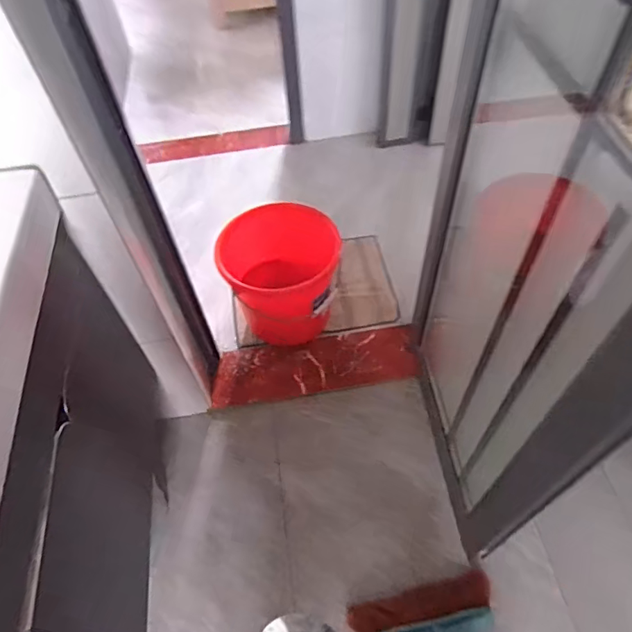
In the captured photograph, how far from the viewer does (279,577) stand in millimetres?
1100

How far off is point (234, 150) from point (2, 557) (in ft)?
6.31

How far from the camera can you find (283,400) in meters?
1.37

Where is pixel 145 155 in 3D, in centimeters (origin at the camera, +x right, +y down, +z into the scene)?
(-74.5, -69.9, 214.9)

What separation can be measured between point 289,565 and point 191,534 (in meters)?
0.25

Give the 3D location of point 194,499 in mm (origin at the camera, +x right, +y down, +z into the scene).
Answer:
(-310, 470, 1214)

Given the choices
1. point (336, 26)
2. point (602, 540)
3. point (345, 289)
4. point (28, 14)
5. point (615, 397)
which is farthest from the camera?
point (336, 26)

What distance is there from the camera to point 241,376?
1394 mm

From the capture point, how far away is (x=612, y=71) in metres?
0.47

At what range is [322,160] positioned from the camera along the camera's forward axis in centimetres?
191.4

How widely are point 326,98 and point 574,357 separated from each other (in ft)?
5.44

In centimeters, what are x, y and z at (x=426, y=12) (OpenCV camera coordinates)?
(37.1, -101.0, 167.4)

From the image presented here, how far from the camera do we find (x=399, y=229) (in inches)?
63.91

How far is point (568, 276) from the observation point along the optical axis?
0.59m

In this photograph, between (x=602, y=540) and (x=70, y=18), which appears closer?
(x=70, y=18)

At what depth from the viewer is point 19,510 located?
0.53 meters

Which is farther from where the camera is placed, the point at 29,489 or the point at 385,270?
the point at 385,270

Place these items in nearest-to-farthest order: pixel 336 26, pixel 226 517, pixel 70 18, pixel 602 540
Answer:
1. pixel 70 18
2. pixel 602 540
3. pixel 226 517
4. pixel 336 26

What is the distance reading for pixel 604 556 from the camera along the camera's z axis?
95.9 cm

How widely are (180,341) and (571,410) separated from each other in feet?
2.79

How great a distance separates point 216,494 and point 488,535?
0.66 meters

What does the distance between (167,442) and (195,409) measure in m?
0.11

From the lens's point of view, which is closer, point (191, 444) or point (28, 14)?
point (28, 14)
